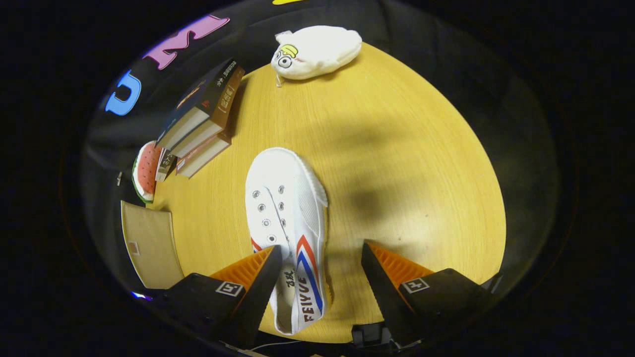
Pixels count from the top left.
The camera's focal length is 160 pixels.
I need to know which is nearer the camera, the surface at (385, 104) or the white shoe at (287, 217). The white shoe at (287, 217)
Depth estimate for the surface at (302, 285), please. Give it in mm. 123 mm
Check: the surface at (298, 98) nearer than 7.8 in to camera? No
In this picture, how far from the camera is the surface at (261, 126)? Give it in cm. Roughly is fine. 27 cm
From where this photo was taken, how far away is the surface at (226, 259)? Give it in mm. 220 mm
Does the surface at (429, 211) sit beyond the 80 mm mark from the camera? Yes
